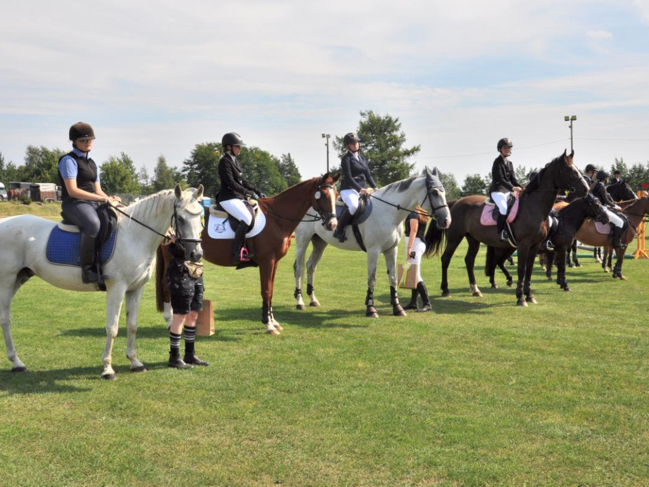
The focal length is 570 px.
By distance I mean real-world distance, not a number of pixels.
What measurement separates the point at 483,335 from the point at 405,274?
3.25 m

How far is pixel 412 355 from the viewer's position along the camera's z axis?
7789mm

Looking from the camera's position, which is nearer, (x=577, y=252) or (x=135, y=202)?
(x=135, y=202)

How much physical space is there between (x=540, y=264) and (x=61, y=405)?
1658 cm

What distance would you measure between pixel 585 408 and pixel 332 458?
275 centimetres

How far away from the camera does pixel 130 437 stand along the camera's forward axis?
4996mm

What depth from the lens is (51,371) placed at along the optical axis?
7039 mm

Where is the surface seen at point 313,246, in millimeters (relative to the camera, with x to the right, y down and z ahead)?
(-243, 63, 12562)

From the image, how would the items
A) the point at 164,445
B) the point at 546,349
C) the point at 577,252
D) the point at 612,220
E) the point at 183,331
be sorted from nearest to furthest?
the point at 164,445 → the point at 546,349 → the point at 183,331 → the point at 612,220 → the point at 577,252

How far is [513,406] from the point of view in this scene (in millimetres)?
5742

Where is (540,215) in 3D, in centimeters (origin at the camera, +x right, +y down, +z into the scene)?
(444, -58, 1177)

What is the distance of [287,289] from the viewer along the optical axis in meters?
14.5

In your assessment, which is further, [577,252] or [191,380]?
[577,252]

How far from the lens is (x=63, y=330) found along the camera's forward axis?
30.6 feet

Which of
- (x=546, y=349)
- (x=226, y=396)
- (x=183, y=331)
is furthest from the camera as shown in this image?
(x=183, y=331)

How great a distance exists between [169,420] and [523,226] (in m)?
8.79

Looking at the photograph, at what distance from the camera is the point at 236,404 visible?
19.1ft

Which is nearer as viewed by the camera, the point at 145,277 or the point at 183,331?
the point at 145,277

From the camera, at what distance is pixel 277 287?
48.5 ft

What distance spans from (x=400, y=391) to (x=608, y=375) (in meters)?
2.60

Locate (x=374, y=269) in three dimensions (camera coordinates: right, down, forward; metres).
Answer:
(0.94, 0.49, 10.87)

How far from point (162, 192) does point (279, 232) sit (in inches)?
116

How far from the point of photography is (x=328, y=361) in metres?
7.50
